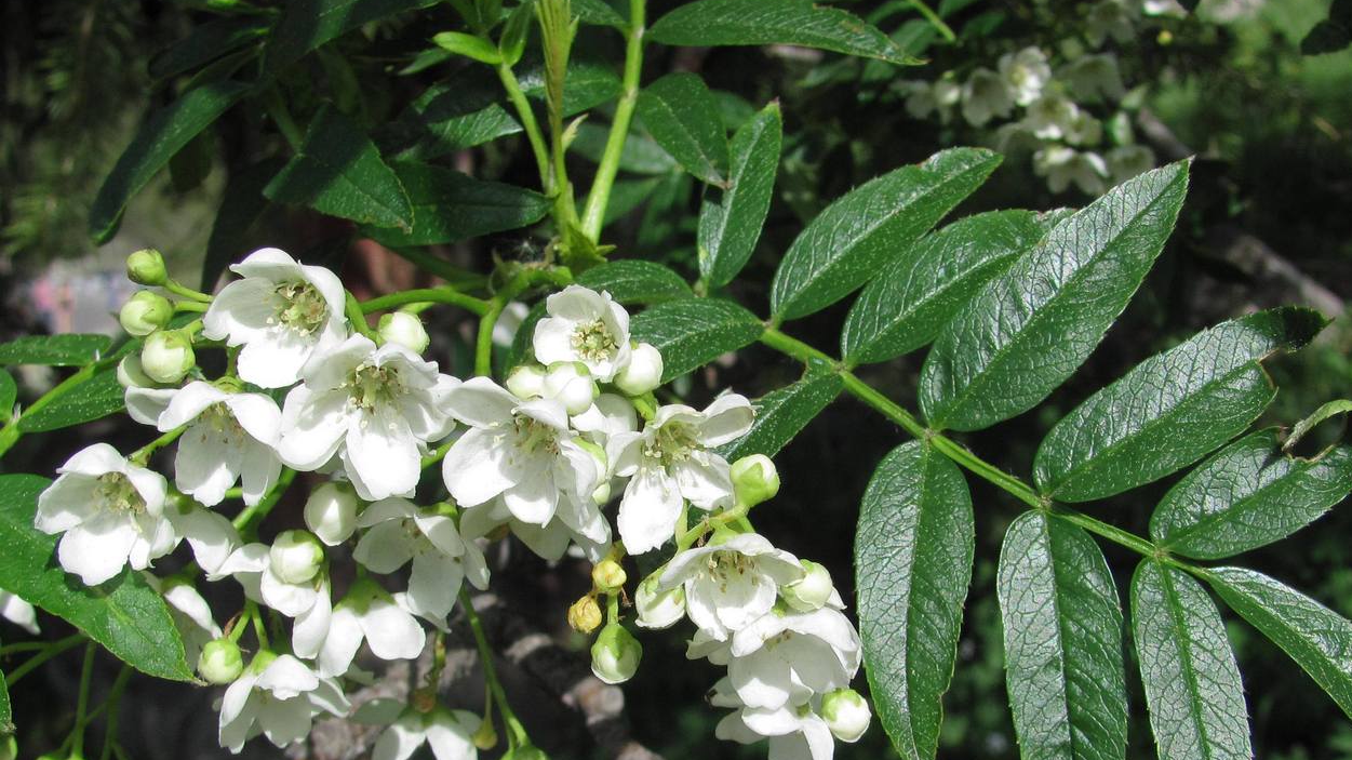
the white flower near (x=365, y=415) grip opening: 0.016 m
